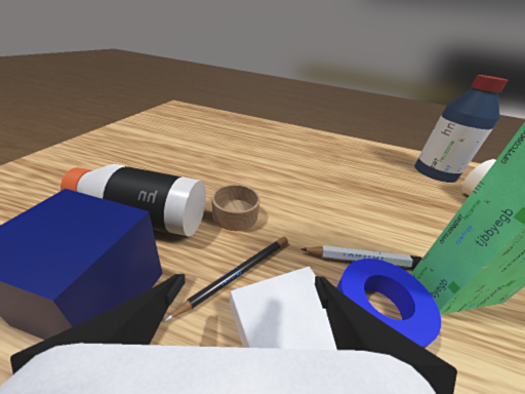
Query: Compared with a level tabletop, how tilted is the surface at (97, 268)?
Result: about 89°
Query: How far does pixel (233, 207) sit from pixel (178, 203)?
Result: about 6.8 cm
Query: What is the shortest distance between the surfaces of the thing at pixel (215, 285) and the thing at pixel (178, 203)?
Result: about 4.5 cm
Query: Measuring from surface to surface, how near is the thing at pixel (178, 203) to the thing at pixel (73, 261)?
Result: about 2.1 cm
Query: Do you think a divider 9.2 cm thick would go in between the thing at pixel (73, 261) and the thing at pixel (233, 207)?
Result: no
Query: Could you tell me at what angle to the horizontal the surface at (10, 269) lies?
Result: about 0°
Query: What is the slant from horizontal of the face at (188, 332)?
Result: about 0°
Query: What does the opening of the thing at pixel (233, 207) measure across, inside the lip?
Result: about 4.0 cm
